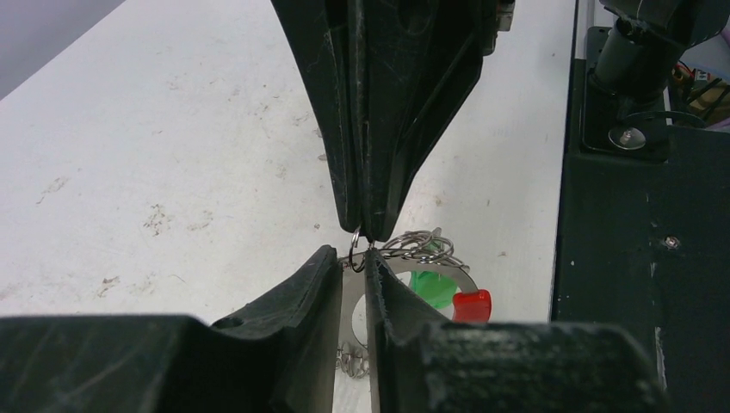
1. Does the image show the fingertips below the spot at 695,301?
no
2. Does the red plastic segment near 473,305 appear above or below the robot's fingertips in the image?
below
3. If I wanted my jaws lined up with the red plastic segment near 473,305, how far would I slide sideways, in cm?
5.7 centimetres right
